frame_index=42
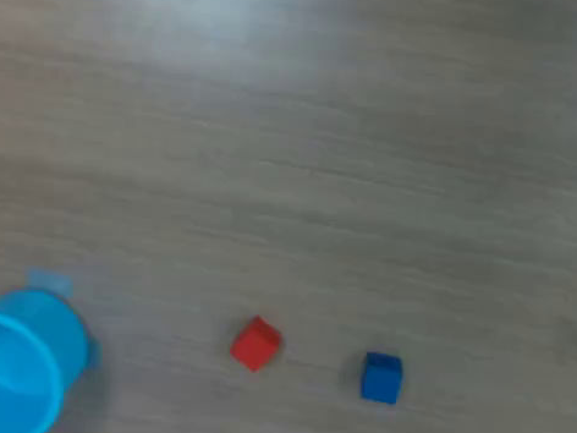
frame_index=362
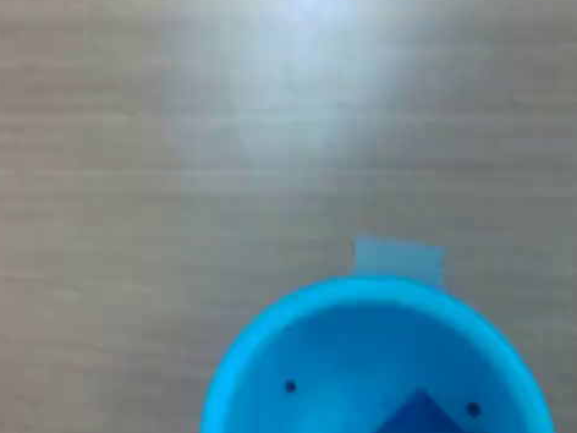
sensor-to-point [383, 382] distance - 0.28 metres
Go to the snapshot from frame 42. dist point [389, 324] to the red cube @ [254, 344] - 0.10 metres
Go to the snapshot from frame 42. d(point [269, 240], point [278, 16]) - 0.15 metres
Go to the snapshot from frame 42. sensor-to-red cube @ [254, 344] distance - 0.52 metres
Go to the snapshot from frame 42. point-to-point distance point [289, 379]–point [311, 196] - 0.14 metres
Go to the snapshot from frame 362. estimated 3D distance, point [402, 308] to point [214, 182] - 0.11 metres
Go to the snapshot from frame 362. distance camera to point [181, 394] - 0.29 metres
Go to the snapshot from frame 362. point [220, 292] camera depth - 0.29 metres
